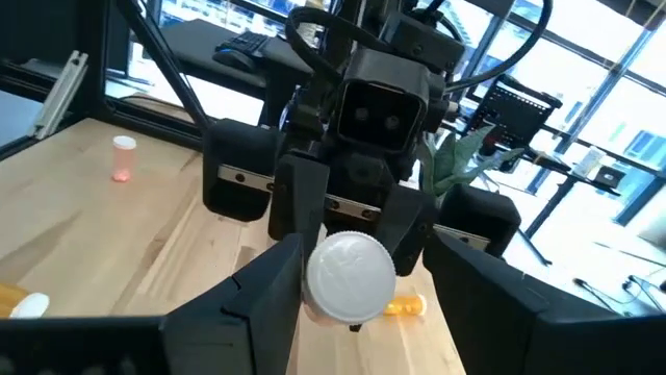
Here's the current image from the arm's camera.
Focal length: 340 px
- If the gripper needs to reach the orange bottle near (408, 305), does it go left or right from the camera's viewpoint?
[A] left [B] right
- B
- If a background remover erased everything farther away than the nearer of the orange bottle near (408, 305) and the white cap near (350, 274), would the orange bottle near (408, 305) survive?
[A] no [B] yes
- A
